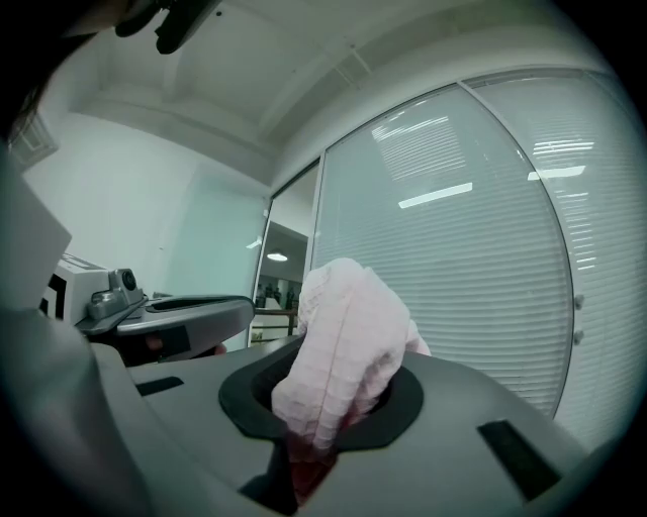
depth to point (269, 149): 1.97 m.
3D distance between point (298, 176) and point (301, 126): 1.15 m.
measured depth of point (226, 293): 1.33 m.
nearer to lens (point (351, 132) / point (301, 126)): Point (351, 132).
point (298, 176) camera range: 1.42 m.
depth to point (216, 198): 1.31 m.
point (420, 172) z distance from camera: 0.54 m.
